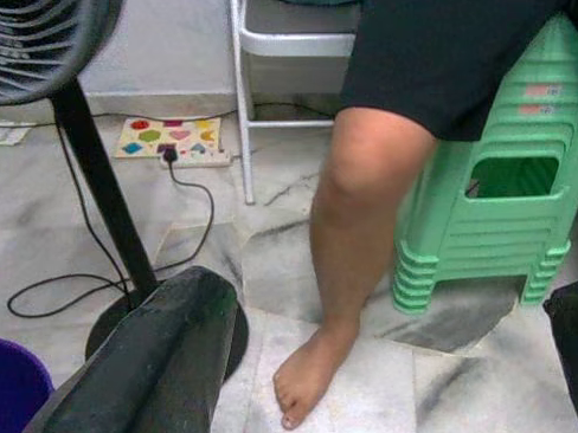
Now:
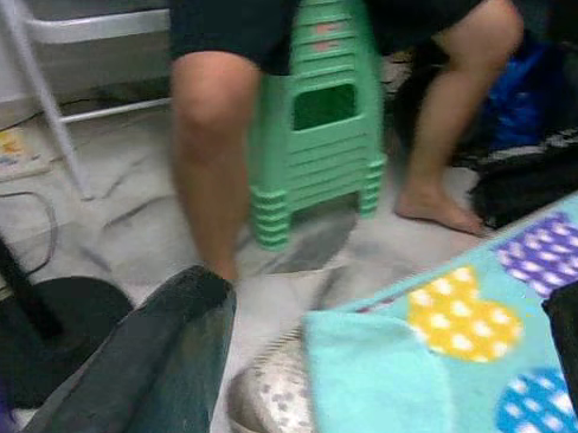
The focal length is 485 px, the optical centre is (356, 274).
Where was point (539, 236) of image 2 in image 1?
out of view
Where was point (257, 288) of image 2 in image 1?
[376, 352]
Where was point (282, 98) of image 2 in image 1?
[463, 161]
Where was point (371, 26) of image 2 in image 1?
out of view
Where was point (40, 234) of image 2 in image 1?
[198, 228]
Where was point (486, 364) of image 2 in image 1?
out of view
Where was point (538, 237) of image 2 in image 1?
out of view
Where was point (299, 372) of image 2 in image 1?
out of view
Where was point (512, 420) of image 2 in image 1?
out of view
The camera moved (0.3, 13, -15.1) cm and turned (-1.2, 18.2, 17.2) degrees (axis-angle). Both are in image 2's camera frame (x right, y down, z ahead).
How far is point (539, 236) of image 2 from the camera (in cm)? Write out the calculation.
Same point in image 1: out of view, so can't triangulate
Depth by eye ≈ 59.1 cm
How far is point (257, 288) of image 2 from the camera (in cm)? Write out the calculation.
Same point in image 1: (376, 352)
Lens distortion: small
Corrected for the turn = (376, 352) rotated by (1.2, -18.2, -17.2) degrees = (243, 358)
Shift in y = 358 − 288 = 70 px
Pixels from centre = 358 − 274 = 84 px
Depth = (focal length × move down − pixels from centre × move ahead) ÷ shift = (485 × 13 − 84 × (-15.1)) ÷ 70 = (6305 − (-1268.4)) ÷ 70 = 7573.4 ÷ 70 = 108.2 cm
